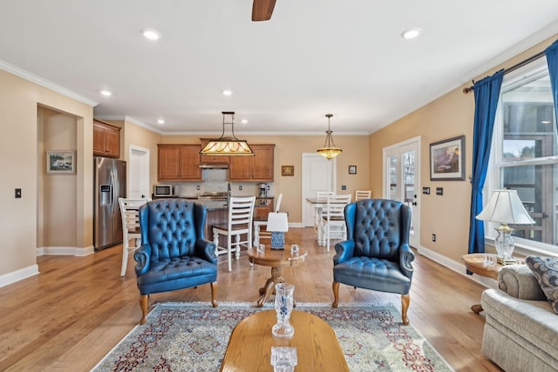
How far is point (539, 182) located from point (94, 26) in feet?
15.2

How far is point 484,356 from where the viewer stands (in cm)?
200

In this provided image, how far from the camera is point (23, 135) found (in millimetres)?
3564

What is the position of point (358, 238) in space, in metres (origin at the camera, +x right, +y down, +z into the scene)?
(0.89, 0.59, 3.06)

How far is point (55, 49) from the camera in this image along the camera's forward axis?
2.95 metres

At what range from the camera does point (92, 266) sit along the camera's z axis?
402cm

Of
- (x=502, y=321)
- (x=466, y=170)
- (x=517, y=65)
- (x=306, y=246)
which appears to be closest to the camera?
(x=502, y=321)

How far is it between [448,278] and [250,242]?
8.94ft

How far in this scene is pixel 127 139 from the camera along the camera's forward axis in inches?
232

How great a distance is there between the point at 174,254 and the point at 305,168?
508 cm

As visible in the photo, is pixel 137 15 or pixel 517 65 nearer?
pixel 137 15

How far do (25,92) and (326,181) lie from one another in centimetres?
625

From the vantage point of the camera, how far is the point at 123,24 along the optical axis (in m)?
2.46

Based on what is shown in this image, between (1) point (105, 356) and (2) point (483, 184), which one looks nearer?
(1) point (105, 356)

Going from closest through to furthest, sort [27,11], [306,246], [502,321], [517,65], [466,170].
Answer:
[502,321], [27,11], [517,65], [466,170], [306,246]

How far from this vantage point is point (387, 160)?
6.42m

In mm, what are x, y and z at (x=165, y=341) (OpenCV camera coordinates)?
(-900, 1231, 2159)

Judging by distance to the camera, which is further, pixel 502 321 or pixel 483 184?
pixel 483 184

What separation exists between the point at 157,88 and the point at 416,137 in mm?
4471

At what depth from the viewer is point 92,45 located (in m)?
2.86

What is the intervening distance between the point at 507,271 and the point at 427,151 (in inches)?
116

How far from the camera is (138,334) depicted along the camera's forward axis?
226cm

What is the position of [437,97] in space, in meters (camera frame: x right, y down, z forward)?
(2.50, -1.39, 4.30)
